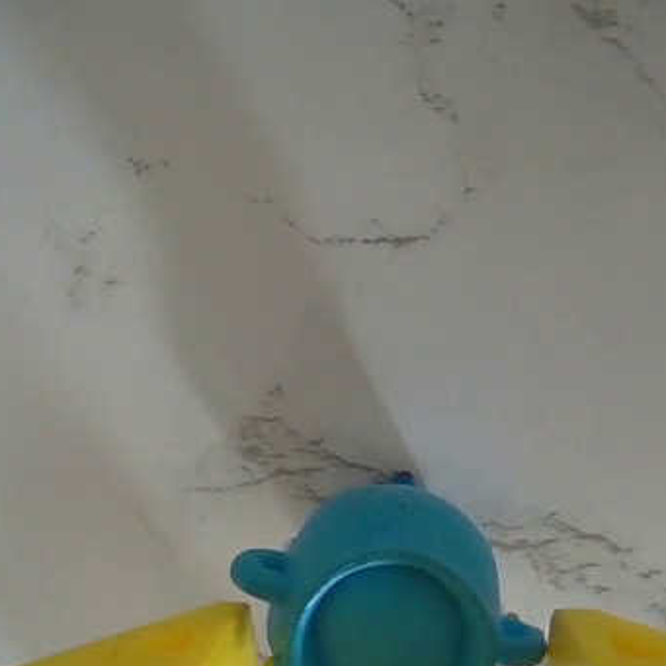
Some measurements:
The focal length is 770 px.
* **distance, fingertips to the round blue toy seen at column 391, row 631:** 0.4in
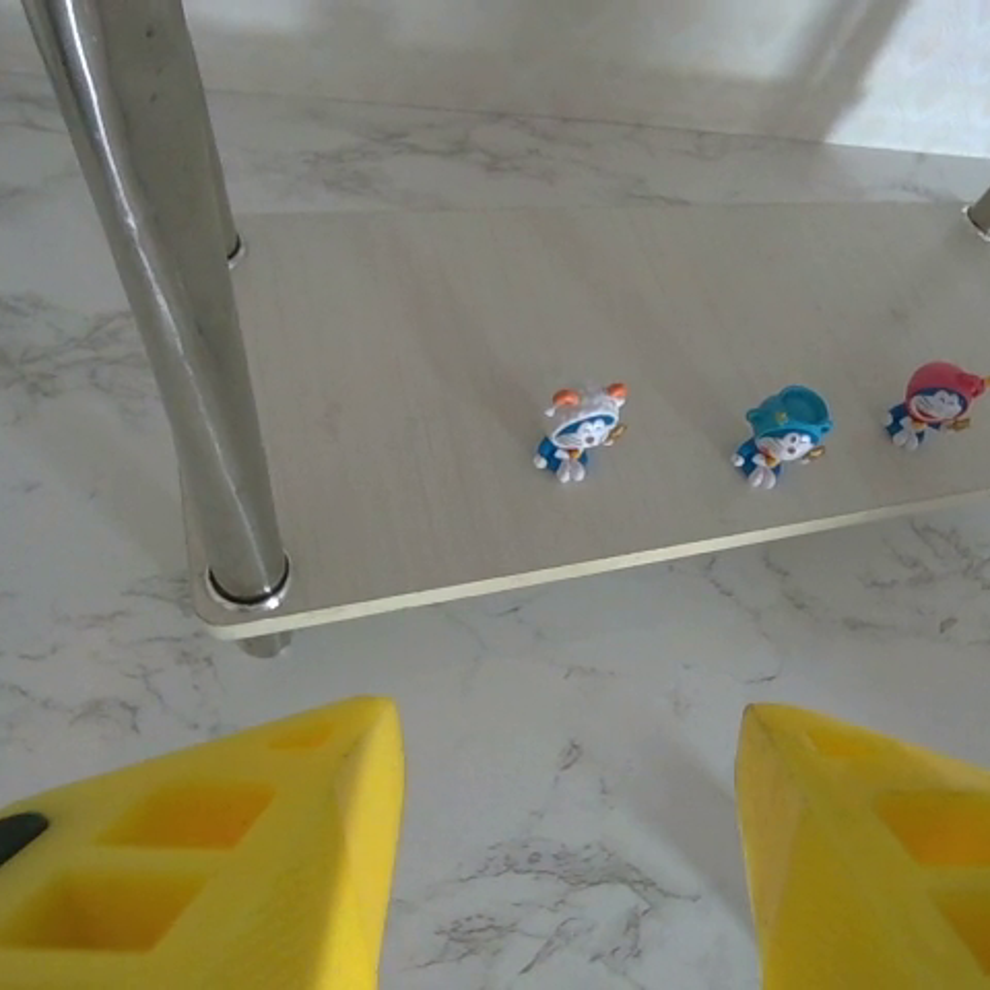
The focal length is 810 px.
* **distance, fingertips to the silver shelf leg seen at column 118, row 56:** 4.5in
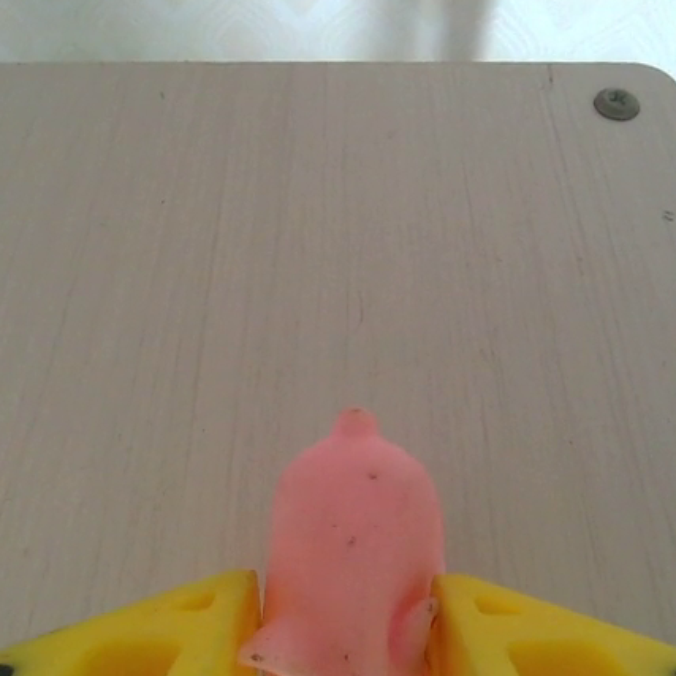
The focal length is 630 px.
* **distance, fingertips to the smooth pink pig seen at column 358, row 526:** 0.6in
